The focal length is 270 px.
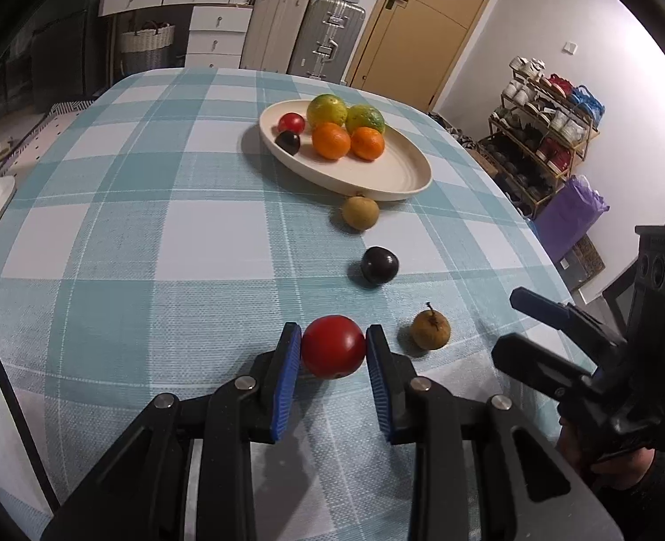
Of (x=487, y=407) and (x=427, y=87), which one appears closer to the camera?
(x=487, y=407)

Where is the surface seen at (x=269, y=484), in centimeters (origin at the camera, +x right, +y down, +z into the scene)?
(-3.3, 11.3, 10.7)

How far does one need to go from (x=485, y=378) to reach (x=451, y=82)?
3.300 metres

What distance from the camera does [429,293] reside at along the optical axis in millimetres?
227

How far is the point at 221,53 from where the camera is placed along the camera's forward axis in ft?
3.845

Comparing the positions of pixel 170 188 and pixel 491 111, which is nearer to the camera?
pixel 170 188

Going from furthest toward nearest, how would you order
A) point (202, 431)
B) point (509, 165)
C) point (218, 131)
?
point (509, 165) → point (218, 131) → point (202, 431)

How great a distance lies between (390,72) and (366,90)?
0.320 m

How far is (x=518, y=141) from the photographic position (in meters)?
1.443

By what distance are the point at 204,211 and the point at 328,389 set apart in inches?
6.52

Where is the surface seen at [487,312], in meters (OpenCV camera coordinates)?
(0.154, 0.043, 0.238)

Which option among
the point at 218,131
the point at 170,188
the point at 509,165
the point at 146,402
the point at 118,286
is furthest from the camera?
the point at 509,165

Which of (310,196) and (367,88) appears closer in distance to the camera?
(310,196)

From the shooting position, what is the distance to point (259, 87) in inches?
16.00

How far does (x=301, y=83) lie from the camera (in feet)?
1.582

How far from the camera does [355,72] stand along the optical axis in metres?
2.157

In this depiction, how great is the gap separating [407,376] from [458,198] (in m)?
0.350

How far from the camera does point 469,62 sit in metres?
2.051

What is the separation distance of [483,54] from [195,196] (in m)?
3.226

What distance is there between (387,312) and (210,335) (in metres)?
0.126

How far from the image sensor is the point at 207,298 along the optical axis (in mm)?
162

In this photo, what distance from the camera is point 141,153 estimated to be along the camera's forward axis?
0.220 m

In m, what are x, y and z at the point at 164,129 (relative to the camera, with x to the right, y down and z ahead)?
(-0.209, -0.171, 0.255)
